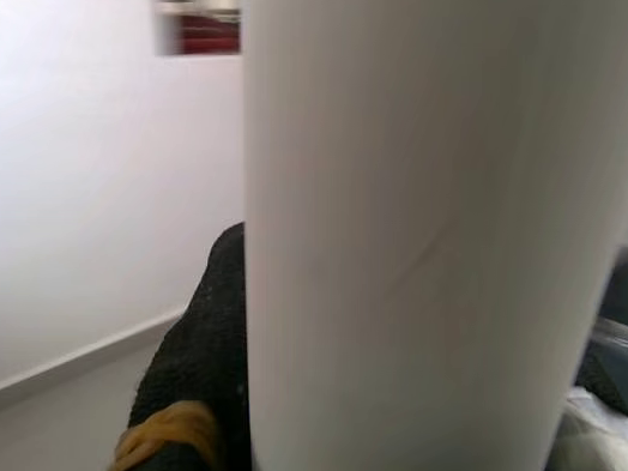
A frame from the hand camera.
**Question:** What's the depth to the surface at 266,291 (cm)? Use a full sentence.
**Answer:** From the lens, the surface at 266,291 is about 6.5 cm away.

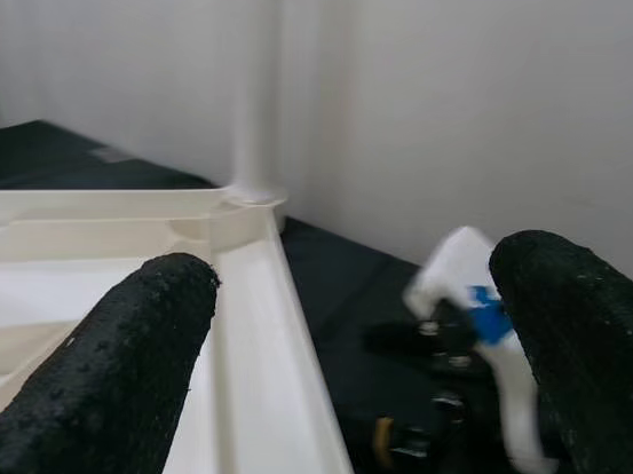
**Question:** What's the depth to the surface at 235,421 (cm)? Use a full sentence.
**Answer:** From the lens, the surface at 235,421 is about 23.1 cm away.

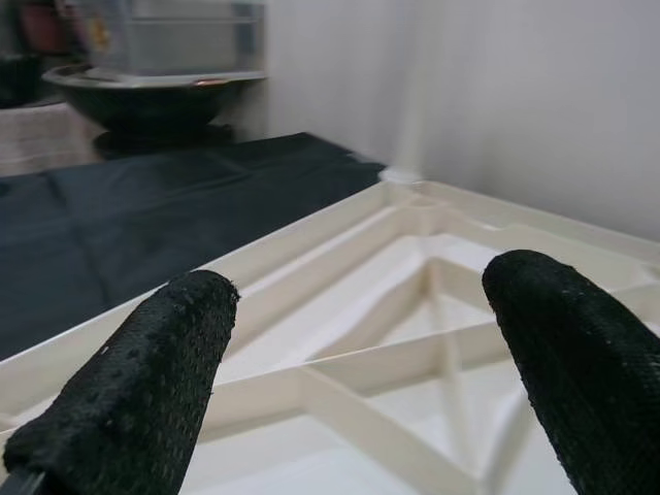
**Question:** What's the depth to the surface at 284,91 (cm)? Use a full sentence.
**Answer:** From the lens, the surface at 284,91 is about 80.4 cm away.

